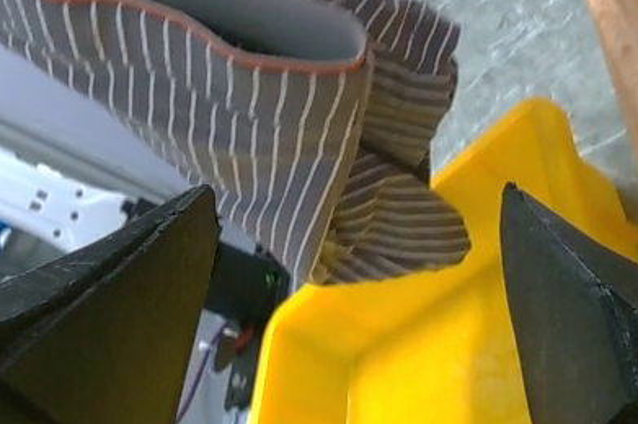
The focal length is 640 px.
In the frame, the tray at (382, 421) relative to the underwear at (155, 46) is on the right.
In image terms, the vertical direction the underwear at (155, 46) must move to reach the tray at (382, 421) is down.
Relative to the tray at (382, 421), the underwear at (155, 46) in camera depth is closer.
